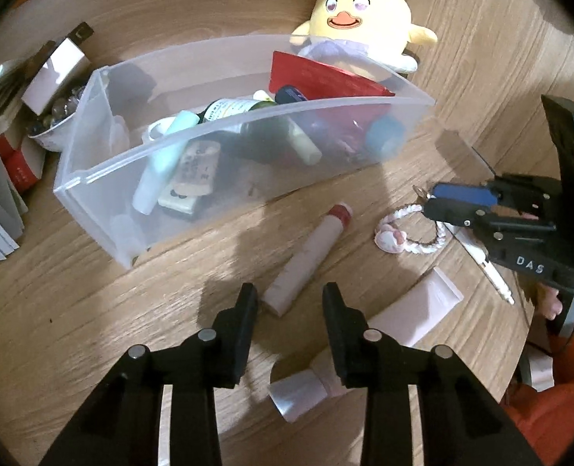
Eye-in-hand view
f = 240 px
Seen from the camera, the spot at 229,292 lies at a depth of 5.1 inches.
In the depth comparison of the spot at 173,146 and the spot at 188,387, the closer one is the spot at 188,387.
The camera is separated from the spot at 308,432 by 3.7 inches.
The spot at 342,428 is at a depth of 3.7 inches.
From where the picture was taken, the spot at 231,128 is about 3.7 inches away.
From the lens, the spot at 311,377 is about 3.8 inches away.
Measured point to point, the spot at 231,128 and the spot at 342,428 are 6.3 inches apart.
